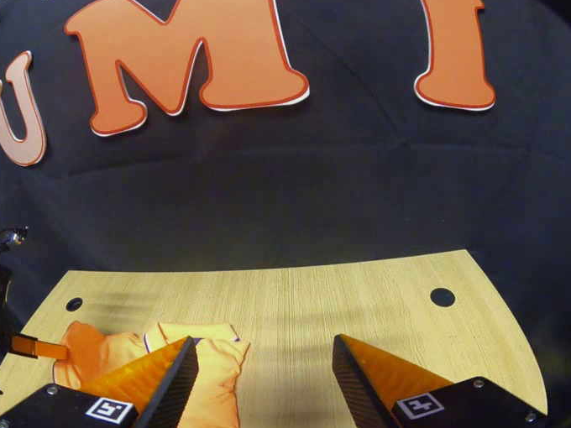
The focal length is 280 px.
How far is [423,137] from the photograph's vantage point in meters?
0.373

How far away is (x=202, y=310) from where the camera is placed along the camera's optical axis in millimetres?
481

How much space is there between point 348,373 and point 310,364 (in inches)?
12.02

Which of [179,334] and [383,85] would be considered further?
[179,334]

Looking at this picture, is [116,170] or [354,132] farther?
[116,170]

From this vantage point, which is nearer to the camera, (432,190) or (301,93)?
(301,93)

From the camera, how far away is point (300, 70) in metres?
0.319

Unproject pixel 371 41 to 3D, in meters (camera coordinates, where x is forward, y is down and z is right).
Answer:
(0.285, -0.270, 0.126)

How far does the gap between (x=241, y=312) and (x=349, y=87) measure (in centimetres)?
46.9

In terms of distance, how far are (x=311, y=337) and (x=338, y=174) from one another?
0.309m

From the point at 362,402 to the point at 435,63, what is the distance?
443 mm

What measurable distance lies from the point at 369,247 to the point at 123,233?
0.541m

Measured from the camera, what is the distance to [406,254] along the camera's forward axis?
1.830 feet

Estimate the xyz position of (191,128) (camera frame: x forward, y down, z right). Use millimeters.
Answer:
(379, -152, -142)

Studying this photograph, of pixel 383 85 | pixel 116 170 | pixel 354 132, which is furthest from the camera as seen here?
pixel 116 170

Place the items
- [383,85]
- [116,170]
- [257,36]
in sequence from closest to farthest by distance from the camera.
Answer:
[257,36] → [383,85] → [116,170]

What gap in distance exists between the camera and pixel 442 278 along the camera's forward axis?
0.482 m

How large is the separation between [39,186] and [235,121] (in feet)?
1.717

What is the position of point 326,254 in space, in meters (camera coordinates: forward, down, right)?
(0.557, 0.096, 0.087)

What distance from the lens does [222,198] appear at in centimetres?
46.6

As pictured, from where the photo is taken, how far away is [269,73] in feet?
1.057

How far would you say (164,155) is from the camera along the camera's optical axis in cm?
40.9

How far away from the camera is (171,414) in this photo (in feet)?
0.245
